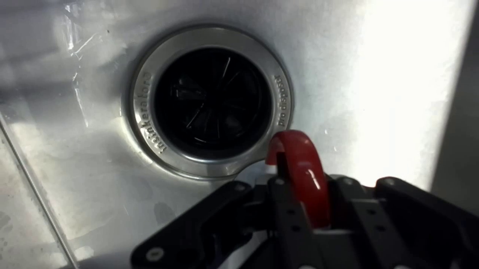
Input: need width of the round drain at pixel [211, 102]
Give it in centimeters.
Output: Around 11.3 cm, I'd say.
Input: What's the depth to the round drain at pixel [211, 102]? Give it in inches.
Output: I'd estimate 8.6 in.
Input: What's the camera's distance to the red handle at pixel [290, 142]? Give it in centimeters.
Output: Approximately 14.4 cm.
